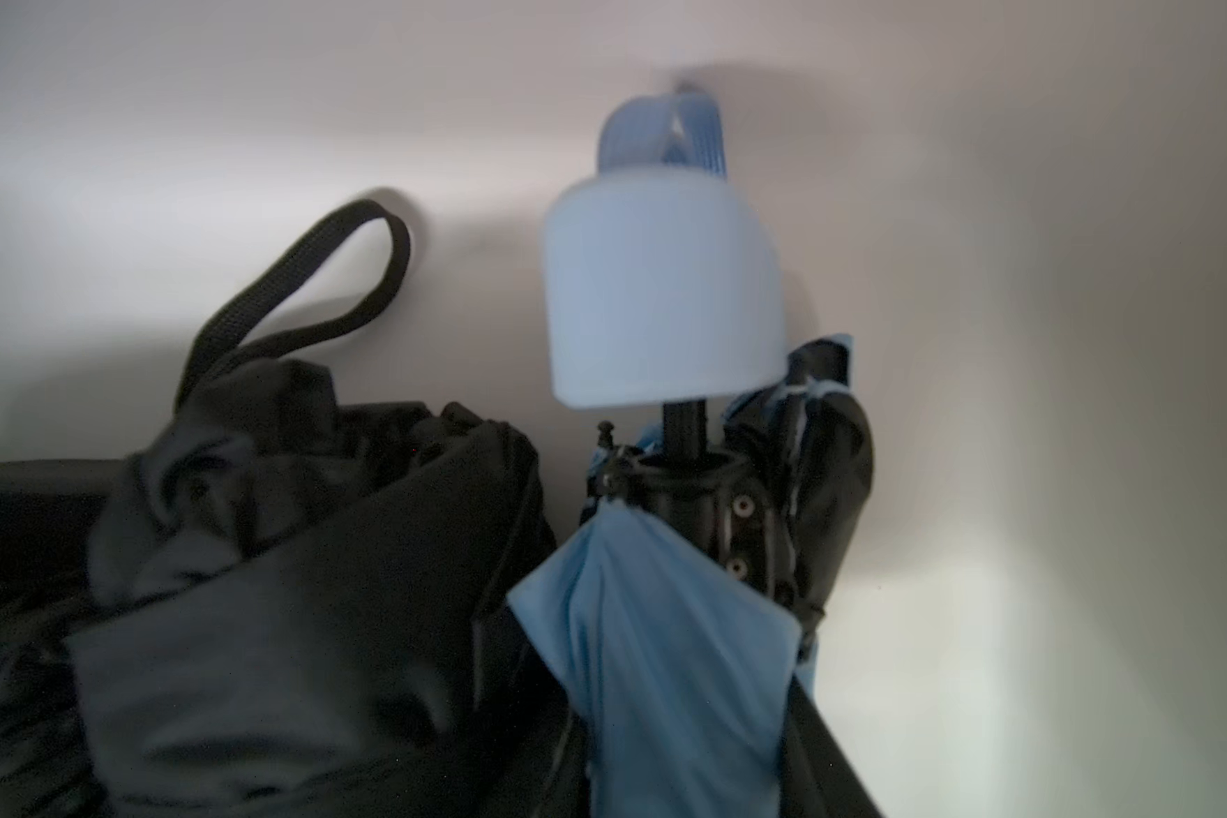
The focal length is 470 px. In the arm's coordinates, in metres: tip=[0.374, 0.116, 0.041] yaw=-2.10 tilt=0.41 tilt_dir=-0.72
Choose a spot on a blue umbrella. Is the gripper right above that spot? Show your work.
Blue umbrella: at (653, 651)
Where the gripper would land: (675, 681)
Error right in the image ≈ -0.005 m
Error up in the image ≈ 0.020 m
Image right, in the arm's axes = (cos(yaw), sin(yaw)) = (cos(-2.10), sin(-2.10)) = (-0.505, -0.863)
Image up, in the arm's axes = (-sin(yaw), cos(yaw)) = (0.863, -0.505)
Move = error right × image right + error up × image up = -0.005 × (-0.505, -0.863) + 0.020 × (0.863, -0.505) = (0.020, -0.006) m
Goal = tip + move = (0.374, 0.116) + (0.020, -0.006) = (0.394, 0.110) m
Length of the move = √(0.020² + (-0.006)²) = 0.021 m
Lined up (within 0.02 m)? 0.021 ≥ 0.02, so no
